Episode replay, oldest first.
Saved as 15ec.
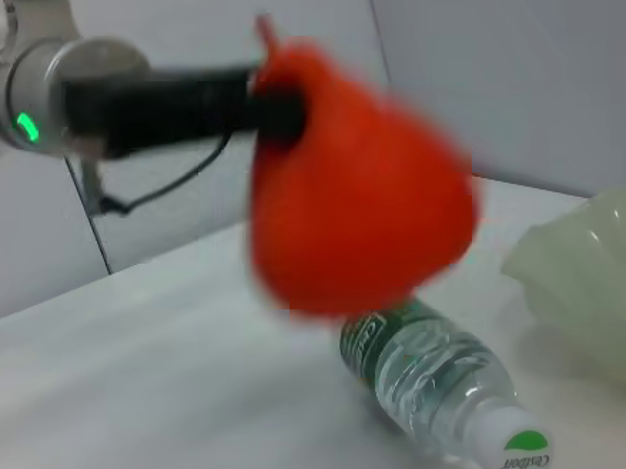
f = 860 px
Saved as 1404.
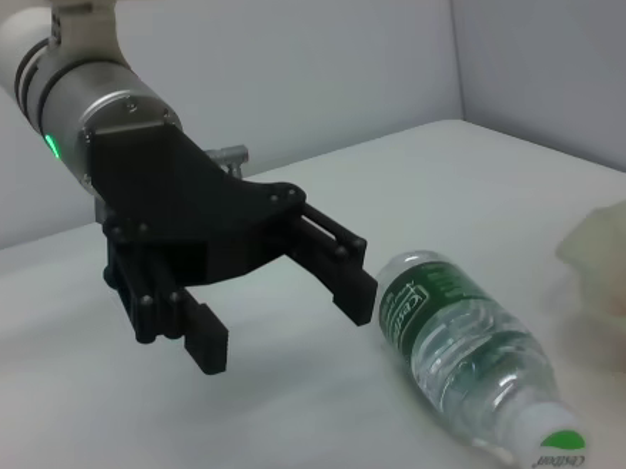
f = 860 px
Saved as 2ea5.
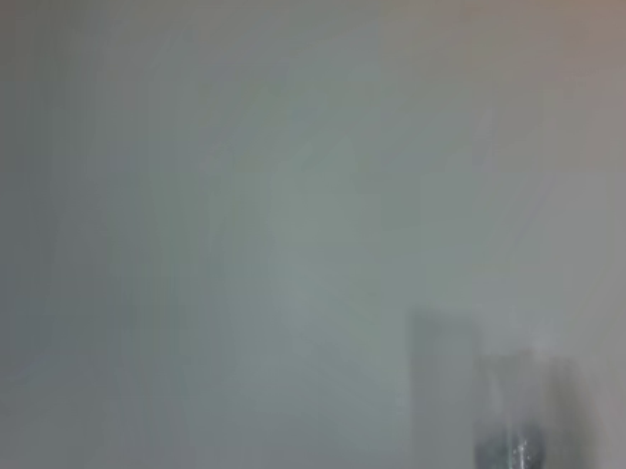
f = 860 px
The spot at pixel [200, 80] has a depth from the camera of 21.1 centimeters.
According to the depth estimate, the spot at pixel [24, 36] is 21.1 centimeters from the camera.
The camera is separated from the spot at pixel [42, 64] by 21.1 centimeters.
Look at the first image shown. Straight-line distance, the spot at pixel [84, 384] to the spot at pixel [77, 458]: 11.0 centimeters.
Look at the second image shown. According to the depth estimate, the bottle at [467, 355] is 41.1 centimeters from the camera.
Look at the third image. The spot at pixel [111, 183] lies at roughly 21.0 centimeters from the camera.
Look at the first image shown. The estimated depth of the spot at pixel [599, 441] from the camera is 42.1 centimeters.
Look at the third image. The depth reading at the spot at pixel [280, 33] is 21.2 centimeters.
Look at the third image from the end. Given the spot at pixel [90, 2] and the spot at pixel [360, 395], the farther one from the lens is the spot at pixel [90, 2].
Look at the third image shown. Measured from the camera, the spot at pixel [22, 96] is 21.0 centimeters away.
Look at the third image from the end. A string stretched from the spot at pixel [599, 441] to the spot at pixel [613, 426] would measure 1.4 centimeters.
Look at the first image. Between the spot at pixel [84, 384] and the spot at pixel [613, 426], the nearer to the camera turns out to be the spot at pixel [613, 426].
